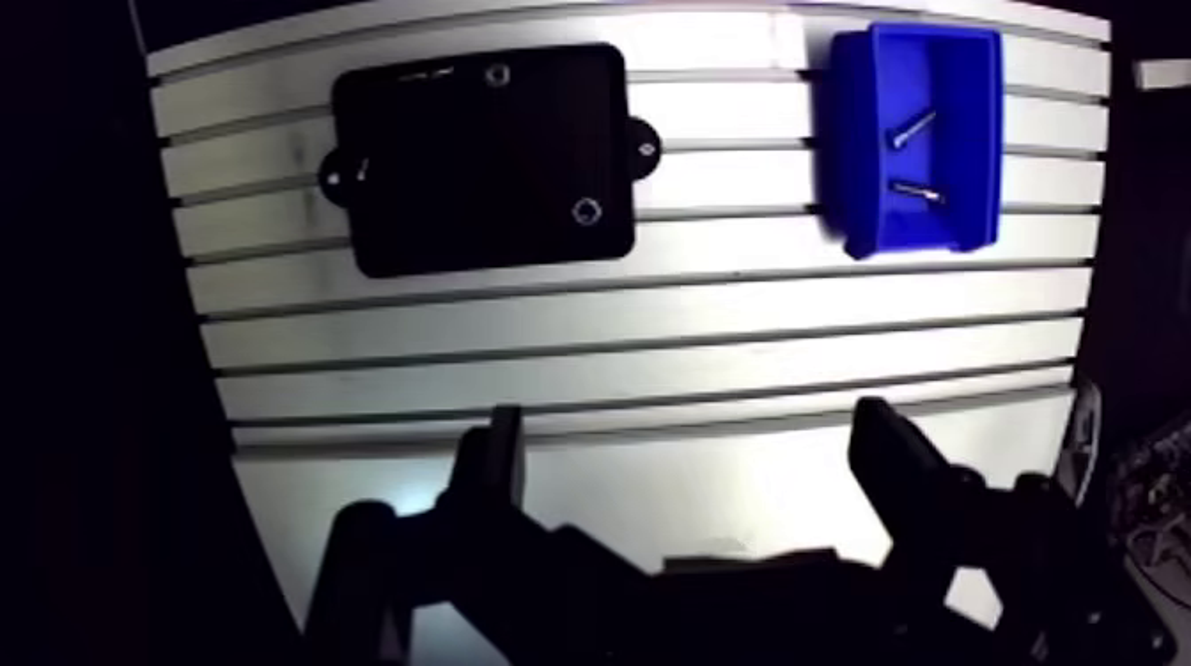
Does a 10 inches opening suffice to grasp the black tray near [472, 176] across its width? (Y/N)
Y.
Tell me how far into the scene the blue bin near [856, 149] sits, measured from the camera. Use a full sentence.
The blue bin near [856, 149] appears at a camera distance of 16.6 inches.
